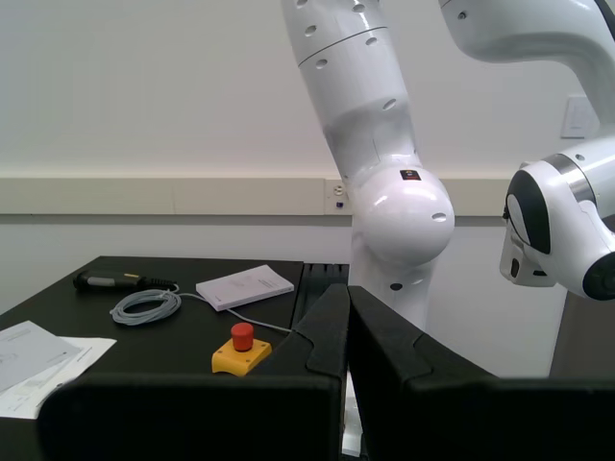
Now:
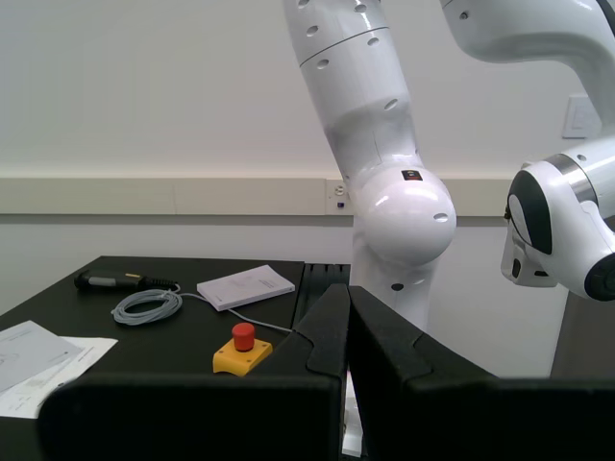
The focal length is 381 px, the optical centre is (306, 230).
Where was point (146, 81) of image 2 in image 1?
[110, 28]
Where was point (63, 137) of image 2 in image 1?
[31, 98]
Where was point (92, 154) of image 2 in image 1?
[65, 114]
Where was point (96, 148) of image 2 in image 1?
[68, 107]
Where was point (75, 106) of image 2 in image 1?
[38, 62]
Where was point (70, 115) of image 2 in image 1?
[34, 73]
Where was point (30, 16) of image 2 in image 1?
out of view
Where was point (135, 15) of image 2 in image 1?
out of view
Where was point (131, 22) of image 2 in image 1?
out of view
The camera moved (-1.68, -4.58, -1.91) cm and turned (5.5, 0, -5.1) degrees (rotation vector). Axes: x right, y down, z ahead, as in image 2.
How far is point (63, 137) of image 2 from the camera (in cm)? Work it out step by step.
Match in image 1: (31, 98)
Lens distortion: small
Corrected for the turn = (31, 98) rotated by (-5.5, 0, 5.1) degrees = (50, 115)
Parallax in y = 115 - 137 = -22 px
Pixels from centre = 115 - 230 = -115 px
Depth = (focal length · move down - pixels from centre · move ahead) / parallax = (381 · (-4.58) - (-115) · (-1.91)) / (-22) = (-1744.98 - 219.65) / (-22) = -1964.63 / (-22) = 89.3 cm
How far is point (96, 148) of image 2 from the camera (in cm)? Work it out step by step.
Match in image 1: (68, 107)
Lens distortion: small
Corrected for the turn = (68, 107) rotated by (-5.5, 0, 5.1) degrees = (85, 126)
Parallax in y = 126 - 148 = -22 px
Pixels from centre = 126 - 230 = -104 px
Depth = (focal length · move down - pixels from centre · move ahead) / parallax = (381 · (-4.58) - (-104) · (-1.91)) / (-22) = (-1744.98 - 198.64) / (-22) = -1943.62 / (-22) = 88.3 cm
